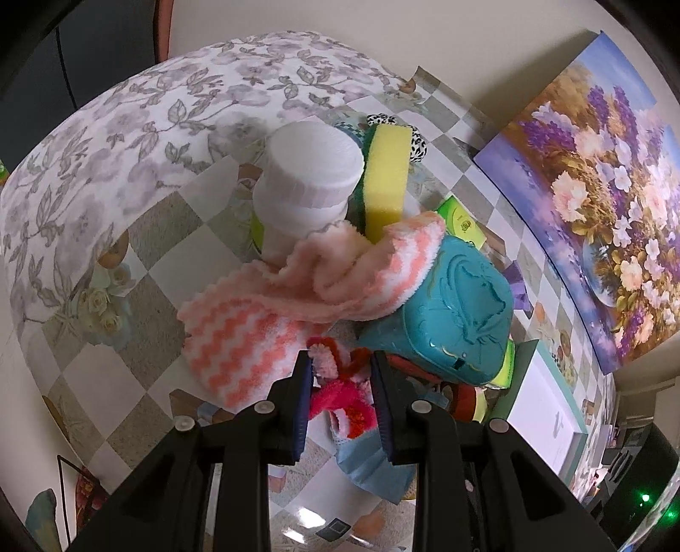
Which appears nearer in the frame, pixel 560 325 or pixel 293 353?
pixel 293 353

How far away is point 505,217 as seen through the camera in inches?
12.76

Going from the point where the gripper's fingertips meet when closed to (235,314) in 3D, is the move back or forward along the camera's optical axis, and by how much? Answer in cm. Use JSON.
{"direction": "forward", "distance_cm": 3.0}

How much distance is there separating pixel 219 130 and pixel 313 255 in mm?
205

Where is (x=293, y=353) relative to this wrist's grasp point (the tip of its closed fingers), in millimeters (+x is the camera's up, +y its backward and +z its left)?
(-7, -41, 31)

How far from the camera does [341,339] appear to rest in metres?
0.200

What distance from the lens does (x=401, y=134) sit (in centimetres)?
15.2

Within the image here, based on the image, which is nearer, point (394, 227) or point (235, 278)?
point (394, 227)

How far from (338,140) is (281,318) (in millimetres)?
118

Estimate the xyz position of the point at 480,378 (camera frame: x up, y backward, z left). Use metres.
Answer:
(-0.052, -0.132, -0.084)

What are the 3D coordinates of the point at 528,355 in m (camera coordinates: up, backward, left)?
(-0.072, -0.231, -0.213)

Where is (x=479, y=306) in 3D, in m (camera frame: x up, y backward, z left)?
(-0.009, -0.138, -0.083)

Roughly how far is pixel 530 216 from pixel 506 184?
0.220 ft

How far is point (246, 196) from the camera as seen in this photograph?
0.208 m

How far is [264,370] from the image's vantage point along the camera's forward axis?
0.163m

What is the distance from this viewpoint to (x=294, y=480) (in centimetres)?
15.6

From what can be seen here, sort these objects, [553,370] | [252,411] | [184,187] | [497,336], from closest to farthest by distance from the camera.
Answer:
[252,411]
[497,336]
[184,187]
[553,370]

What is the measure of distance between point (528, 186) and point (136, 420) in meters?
0.550

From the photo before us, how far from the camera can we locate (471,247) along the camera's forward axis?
0.154m

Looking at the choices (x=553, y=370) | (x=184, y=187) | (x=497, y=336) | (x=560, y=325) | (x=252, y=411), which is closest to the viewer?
(x=252, y=411)

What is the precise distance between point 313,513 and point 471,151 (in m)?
0.522

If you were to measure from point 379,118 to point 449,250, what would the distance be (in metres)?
0.218

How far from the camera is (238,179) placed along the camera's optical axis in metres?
0.210

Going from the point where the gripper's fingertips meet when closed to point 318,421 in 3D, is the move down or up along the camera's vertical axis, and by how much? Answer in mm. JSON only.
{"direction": "down", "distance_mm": 61}

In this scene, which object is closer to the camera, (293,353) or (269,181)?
(269,181)

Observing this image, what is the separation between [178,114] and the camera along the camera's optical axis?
0.692 ft

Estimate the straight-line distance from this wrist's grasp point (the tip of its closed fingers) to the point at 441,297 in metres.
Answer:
0.064
